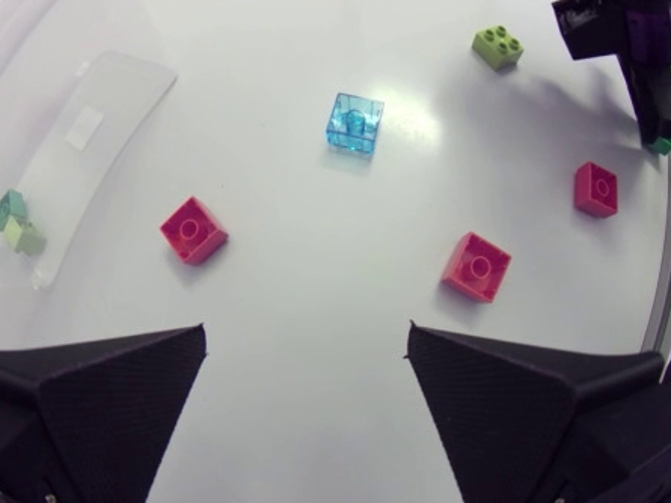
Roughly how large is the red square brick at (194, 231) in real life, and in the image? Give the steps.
Real size ≈ 3.4 cm
Endpoints: (173, 250), (211, 216)
Size in the image = √((211 − 173)² + (250 − 216)²) = 51 px
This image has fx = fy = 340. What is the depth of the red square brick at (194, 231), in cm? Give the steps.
Distance from the camera = focal length × real size ÷ size in the image = 340 × 3.4 ÷ 51 = 22.7 cm
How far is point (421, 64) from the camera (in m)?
0.233
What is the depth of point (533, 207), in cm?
20.3
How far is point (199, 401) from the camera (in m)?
0.210
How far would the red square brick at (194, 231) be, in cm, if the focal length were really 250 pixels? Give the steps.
Distance from the camera = focal length × real size ÷ size in the image = 250 × 3.4 ÷ 51 = 16.7 cm
